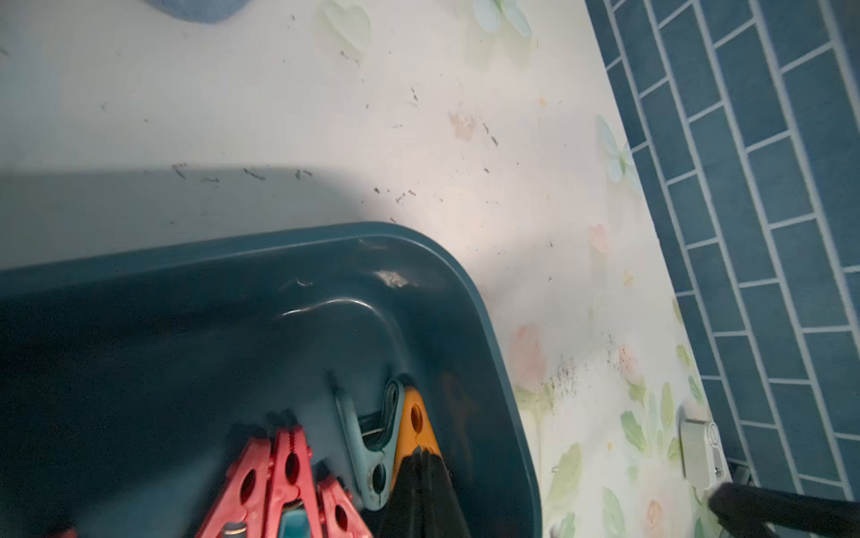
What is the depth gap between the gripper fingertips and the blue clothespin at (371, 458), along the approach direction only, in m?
0.033 m.

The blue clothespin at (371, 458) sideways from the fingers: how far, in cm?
Left 2.4 cm.

